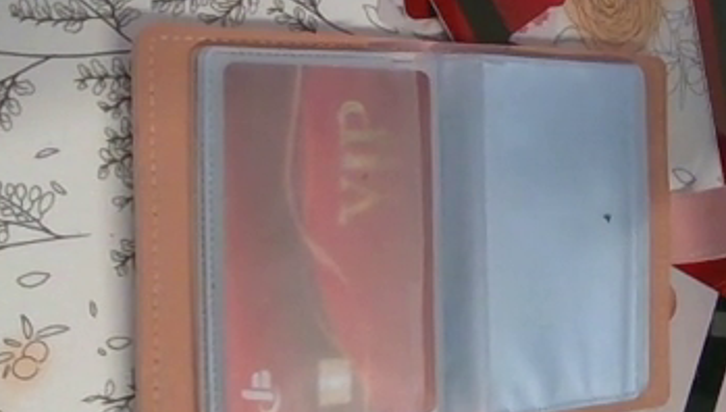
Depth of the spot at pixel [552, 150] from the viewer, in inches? About 9.6 in from the camera.
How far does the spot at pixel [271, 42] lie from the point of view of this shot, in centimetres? Depth: 21.0 cm.
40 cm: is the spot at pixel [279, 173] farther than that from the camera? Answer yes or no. no
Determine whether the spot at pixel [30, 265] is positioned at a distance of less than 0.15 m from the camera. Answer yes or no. no
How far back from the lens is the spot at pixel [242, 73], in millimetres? 206 mm from the camera.
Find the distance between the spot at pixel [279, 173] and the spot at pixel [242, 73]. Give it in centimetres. Around 2.5 cm, point to point.
